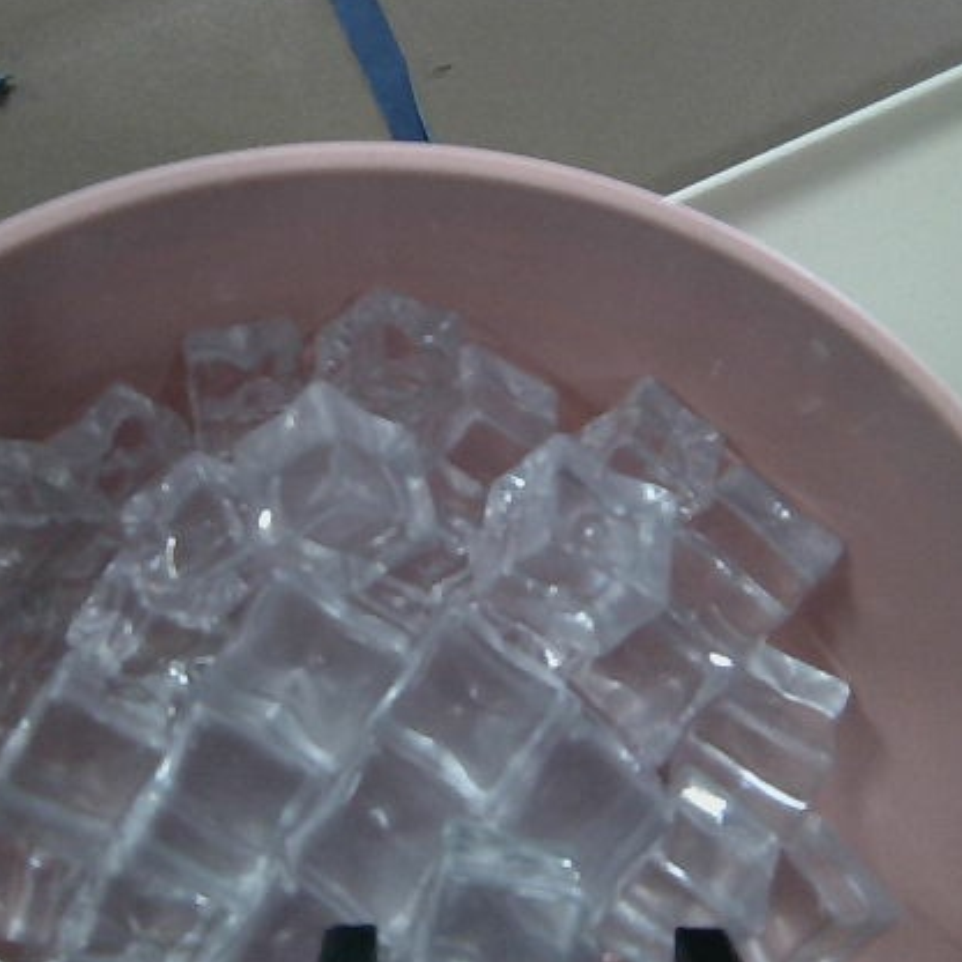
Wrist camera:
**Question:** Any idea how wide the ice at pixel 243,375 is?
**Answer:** 1.8 cm.

